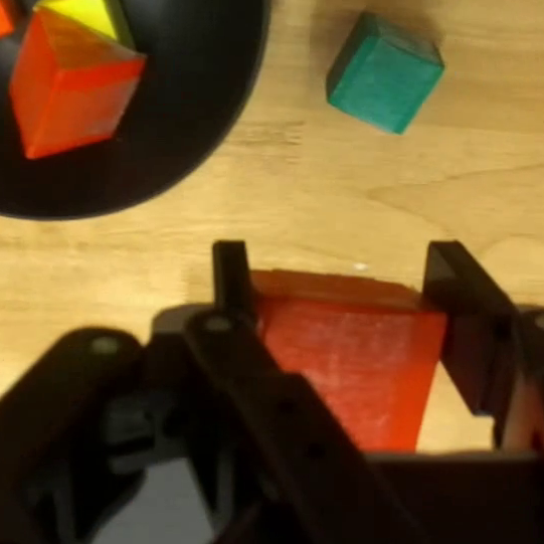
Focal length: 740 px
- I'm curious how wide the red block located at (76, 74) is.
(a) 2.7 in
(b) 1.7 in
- b
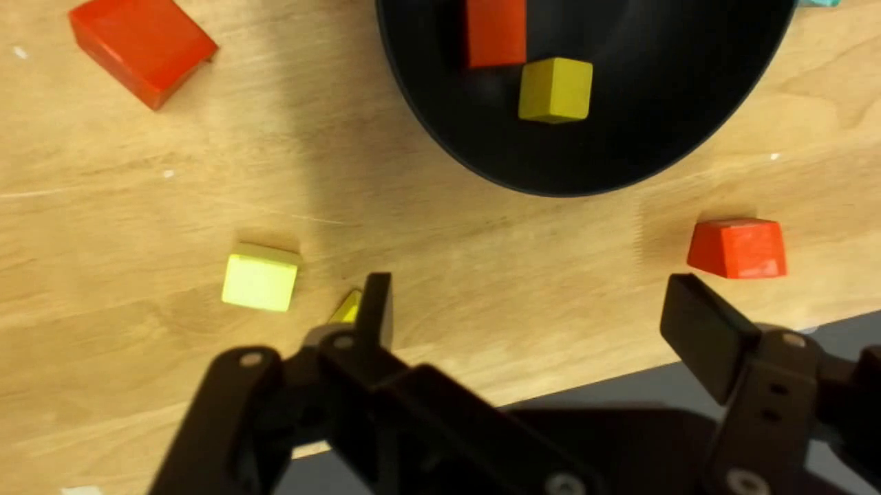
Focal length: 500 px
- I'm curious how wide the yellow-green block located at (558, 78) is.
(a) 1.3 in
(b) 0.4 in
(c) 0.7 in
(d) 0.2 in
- a
